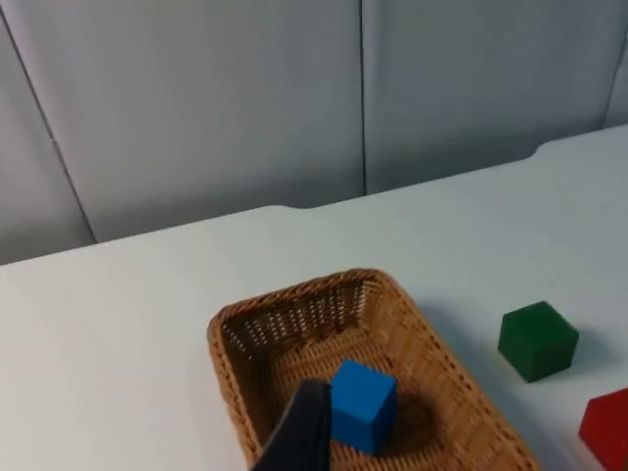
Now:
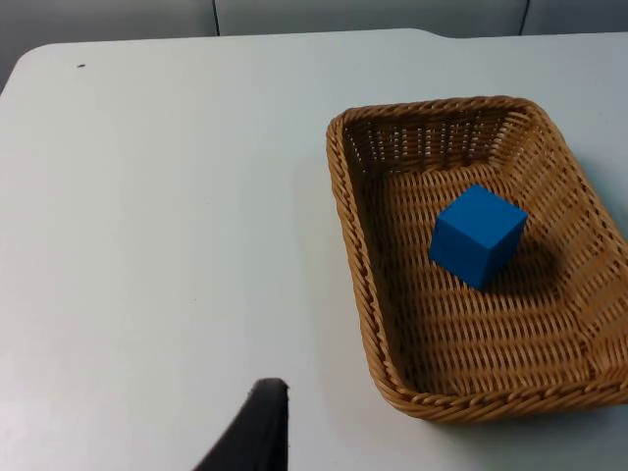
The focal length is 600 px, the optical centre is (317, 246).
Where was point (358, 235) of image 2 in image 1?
[252, 436]
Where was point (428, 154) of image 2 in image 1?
[304, 329]
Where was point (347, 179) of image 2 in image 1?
[233, 379]
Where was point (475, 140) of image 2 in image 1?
[341, 309]
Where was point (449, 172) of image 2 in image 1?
[327, 341]
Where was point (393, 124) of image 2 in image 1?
[267, 311]
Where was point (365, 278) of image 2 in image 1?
out of view
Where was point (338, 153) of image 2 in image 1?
[220, 355]
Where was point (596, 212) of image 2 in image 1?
[452, 366]
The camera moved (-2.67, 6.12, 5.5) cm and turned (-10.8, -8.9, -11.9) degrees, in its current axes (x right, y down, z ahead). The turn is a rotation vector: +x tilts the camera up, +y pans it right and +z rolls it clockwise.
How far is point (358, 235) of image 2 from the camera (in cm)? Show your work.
In image 1: (252, 436)
Lens distortion: small
Corrected for the turn = (252, 436) rotated by (10.8, 8.9, 11.9) degrees = (321, 310)
Parallax in y = 310 - 235 = 75 px
Pixels from centre = 310 - 246 = 64 px
Depth = (focal length · move down - pixels from centre · move ahead) / parallax = (600 · 6.12 - 64 · 5.5) / 75 = (3672 - 352) / 75 = 3320 / 75 = 44.3 cm
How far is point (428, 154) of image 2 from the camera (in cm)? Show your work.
In image 1: (304, 329)
Lens distortion: small
Corrected for the turn = (304, 329) rotated by (10.8, 8.9, 11.9) degrees = (392, 221)
Parallax in y = 221 - 154 = 67 px
Pixels from centre = 221 - 246 = -25 px
Depth = (focal length · move down - pixels from centre · move ahead) / parallax = (600 · 6.12 - (-25) · 5.5) / 67 = (3672 - (-137.5)) / 67 = 3809.5 / 67 = 56.9 cm
